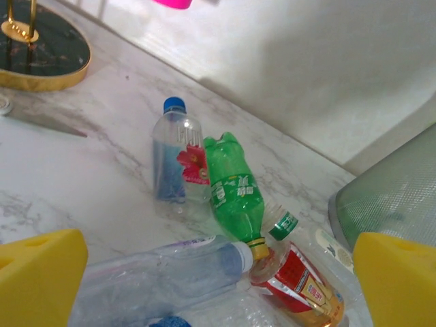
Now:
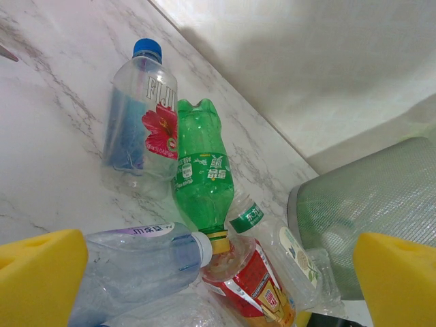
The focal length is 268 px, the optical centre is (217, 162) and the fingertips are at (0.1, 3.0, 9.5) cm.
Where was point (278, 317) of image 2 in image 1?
[326, 309]
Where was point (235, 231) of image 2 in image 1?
[274, 239]
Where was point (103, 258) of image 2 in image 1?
[163, 262]
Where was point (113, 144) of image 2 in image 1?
[158, 182]
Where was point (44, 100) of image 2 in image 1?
[107, 160]
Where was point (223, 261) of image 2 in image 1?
[267, 265]
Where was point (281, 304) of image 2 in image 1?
[326, 298]
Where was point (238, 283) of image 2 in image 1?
[280, 280]
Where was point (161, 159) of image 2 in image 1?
[196, 186]
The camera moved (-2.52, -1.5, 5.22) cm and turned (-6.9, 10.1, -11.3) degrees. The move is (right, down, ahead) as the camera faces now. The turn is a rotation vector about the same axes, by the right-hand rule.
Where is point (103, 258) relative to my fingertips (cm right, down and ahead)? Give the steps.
In image 1: (163, 262)
Lens distortion: small
Corrected for the turn = (163, 262) rotated by (6.9, -10.1, 11.3) degrees = (98, 214)
Shift in y = 214 − 258 = -44 px
Pixels from centre = 214 − 162 = 52 px
Depth = (focal length × move down − pixels from centre × move ahead) / shift = (268 × (-1.5) − 52 × 5.22) / (-44) = (-402 − 271.44) / (-44) = -673.44 / (-44) = 15.3 cm
Right of the camera = (x − centre x) × depth / focal length = (103 − 217) × 15.3 / 268 = -6.5 cm
Down from the camera = (y − centre y) × depth / focal length = (258 − 162) × 15.3 / 268 = 5.5 cm
Offset = (right, down, depth) − fingertips = (-6.5, 5.5, 15.3) − (0.1, 3.0, 9.5) = (-6.6, 2.5, 5.8) cm
Is that point where the fingertips would close? no
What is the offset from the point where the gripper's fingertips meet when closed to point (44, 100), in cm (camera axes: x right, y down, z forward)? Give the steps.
In image 1: (107, 160)
Lens distortion: small
Corrected for the turn = (107, 160) rotated by (6.9, -10.1, 11.3) degrees = (51, 97)
Shift in x = 51 − 44 = 7 px, too small to triangulate
Estimated depth ≈ 21.8 cm
Right of the camera = (x − centre x) × depth / focal length = (44 − 217) × 21.8 / 268 = -14.1 cm
Down from the camera = (y − centre y) × depth / focal length = (100 − 162) × 21.8 / 268 = -5.0 cm
Offset = (right, down, depth) − fingertips = (-14.1, -5.0, 21.8) − (0.1, 3.0, 9.5) = (-14.2, -8.0, 12.3) cm
Is that point where the fingertips would close? no
